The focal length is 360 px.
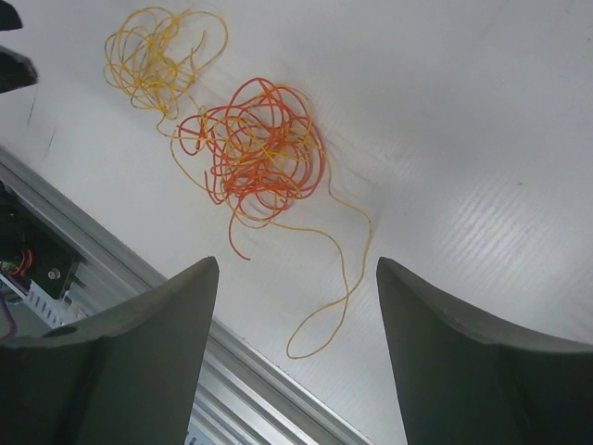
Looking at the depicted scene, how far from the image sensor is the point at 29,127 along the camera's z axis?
1.364 feet

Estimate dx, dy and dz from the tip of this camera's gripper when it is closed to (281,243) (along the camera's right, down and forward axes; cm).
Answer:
(-1.4, -0.3, 18.4)

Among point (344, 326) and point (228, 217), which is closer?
point (344, 326)

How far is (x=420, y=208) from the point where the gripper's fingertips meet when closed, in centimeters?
17.5

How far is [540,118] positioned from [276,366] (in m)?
0.306

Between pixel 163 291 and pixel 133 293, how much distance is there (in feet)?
1.092

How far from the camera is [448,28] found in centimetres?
26.5

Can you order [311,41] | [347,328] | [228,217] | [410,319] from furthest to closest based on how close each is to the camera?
[228,217] > [347,328] > [311,41] > [410,319]

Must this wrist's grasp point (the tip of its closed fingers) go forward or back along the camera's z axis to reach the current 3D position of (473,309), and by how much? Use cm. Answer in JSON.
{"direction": "back", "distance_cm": 5.6}

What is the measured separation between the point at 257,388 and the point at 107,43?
1.253 feet

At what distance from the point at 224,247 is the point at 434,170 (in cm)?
20.2

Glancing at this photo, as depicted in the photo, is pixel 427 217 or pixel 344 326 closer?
pixel 427 217

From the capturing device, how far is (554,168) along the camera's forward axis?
0.256 meters

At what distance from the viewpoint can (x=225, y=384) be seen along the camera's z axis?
377 mm

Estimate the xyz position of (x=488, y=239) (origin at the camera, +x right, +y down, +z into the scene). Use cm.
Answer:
(14.7, 0.9, 27.7)

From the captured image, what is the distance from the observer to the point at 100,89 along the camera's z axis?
1.227 feet

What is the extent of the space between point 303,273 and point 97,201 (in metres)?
0.247

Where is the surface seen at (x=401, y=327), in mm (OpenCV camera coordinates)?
(34, 33, 117)

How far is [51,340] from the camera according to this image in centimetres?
6.3

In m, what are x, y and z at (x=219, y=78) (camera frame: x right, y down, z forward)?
(-0.072, -0.136, 0.329)

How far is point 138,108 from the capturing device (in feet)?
1.188

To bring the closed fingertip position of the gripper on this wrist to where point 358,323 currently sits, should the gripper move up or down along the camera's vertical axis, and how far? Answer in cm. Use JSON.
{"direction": "down", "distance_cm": 6.7}

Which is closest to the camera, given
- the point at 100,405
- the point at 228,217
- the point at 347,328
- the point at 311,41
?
the point at 100,405

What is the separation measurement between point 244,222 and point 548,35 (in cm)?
27.5

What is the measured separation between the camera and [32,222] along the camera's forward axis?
1.378ft

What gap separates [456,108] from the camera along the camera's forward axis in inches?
10.65

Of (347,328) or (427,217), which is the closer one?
(427,217)
